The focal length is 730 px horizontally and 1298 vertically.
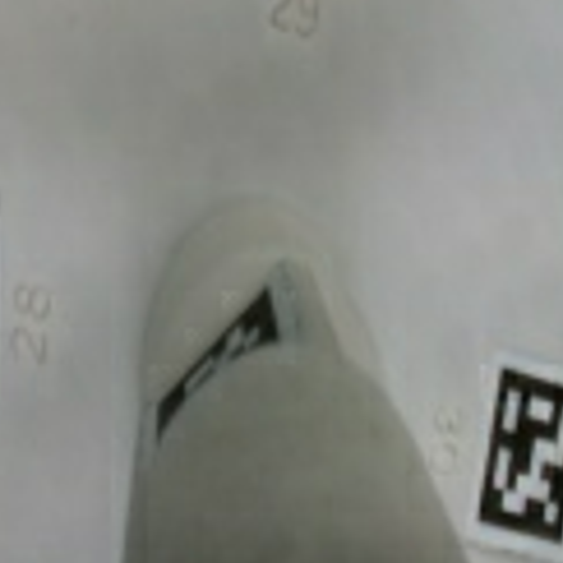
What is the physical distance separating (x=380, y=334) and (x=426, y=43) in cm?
3.4

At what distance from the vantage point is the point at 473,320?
0.154 meters

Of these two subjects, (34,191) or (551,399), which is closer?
(34,191)

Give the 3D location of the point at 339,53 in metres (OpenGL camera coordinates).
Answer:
(0.011, 0.025, -0.142)

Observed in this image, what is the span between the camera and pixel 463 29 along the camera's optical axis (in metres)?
0.146

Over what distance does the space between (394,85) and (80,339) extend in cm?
6.8

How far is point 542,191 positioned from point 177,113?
0.075 metres

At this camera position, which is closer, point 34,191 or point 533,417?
point 34,191

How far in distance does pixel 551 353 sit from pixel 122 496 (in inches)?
3.62

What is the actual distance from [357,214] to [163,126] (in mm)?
40

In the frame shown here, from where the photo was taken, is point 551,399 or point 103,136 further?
point 551,399

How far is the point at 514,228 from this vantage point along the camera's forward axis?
0.153 m

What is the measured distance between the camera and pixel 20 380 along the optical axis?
14.0cm

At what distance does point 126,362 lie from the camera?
0.143 metres

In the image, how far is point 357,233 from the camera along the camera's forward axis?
0.147m

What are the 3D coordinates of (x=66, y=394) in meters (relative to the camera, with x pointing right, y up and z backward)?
(-0.042, -0.012, -0.142)

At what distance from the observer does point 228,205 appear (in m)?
0.142

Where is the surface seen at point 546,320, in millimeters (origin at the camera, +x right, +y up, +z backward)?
(56, -5, -156)

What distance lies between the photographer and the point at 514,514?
16.1 cm

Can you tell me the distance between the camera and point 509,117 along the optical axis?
15.0 cm

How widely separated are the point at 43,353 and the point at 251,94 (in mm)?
49
